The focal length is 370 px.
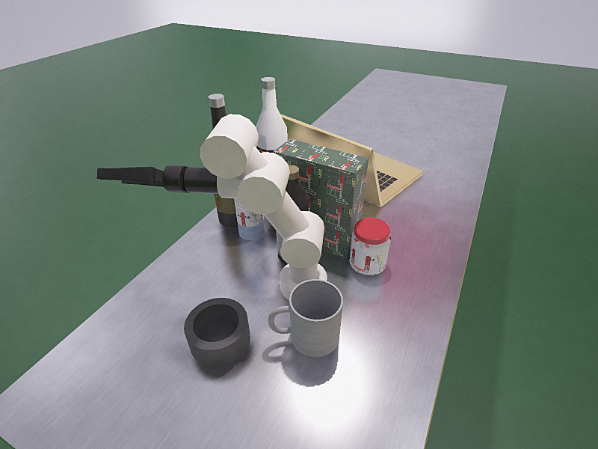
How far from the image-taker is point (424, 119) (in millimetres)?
1372

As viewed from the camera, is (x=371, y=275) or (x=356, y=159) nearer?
(x=356, y=159)

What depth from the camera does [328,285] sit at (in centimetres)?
62.2

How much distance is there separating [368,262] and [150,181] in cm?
42.4

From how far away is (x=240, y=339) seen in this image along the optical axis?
60.1 cm

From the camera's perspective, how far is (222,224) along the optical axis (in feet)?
2.94

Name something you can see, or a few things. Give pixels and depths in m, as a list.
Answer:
- jar (370,246): 0.712 m
- box (330,189): 0.714 m
- mug (312,307): 0.668 m

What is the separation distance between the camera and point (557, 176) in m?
2.26

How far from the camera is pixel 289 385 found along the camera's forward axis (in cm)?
58.4

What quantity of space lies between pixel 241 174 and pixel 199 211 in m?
1.53

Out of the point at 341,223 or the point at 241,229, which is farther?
the point at 241,229

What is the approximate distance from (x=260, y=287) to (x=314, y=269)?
127mm

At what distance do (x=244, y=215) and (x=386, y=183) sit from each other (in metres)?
0.42

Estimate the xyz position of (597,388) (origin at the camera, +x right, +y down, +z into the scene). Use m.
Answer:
(0.991, 0.542, 1.234)

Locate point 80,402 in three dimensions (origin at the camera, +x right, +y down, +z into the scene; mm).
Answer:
(-333, 270, 566)

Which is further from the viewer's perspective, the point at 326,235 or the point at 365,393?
the point at 326,235

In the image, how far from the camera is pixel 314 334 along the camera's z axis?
58.0 centimetres

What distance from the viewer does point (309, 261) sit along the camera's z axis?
642mm
